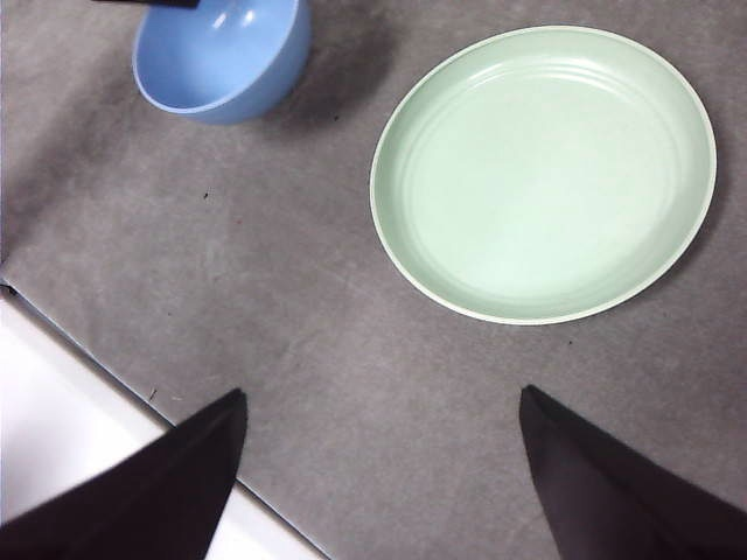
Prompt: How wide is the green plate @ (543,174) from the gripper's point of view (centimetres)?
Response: 19.9 centimetres, roughly.

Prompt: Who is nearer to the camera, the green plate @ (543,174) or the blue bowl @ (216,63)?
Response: It's the green plate.

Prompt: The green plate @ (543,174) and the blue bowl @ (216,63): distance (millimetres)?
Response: Estimated: 284 millimetres.

